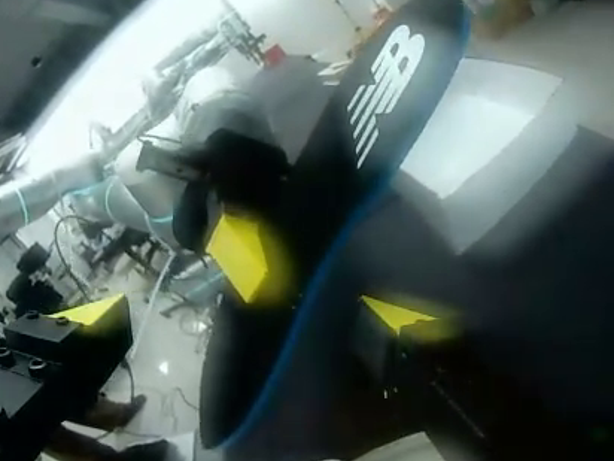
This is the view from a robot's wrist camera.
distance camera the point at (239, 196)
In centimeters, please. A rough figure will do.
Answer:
19 centimeters
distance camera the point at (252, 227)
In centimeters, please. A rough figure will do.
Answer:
15 centimeters
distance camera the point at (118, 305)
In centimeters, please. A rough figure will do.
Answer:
9 centimeters
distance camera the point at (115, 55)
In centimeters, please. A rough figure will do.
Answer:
333 centimeters
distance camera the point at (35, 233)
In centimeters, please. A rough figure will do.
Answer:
379 centimeters
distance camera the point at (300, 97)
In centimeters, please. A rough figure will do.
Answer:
145 centimeters
